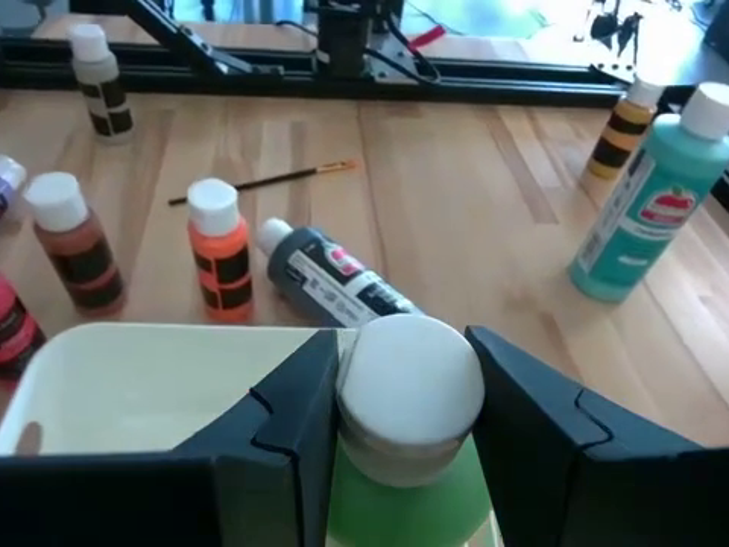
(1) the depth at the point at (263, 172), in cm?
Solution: 44.9 cm.
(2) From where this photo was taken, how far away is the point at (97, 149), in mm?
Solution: 448 mm.
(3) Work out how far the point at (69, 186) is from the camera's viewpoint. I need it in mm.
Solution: 269 mm.
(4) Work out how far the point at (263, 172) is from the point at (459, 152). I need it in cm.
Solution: 19.7 cm.
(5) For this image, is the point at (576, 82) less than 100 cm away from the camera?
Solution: Yes.
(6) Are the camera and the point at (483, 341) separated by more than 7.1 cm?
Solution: Yes.
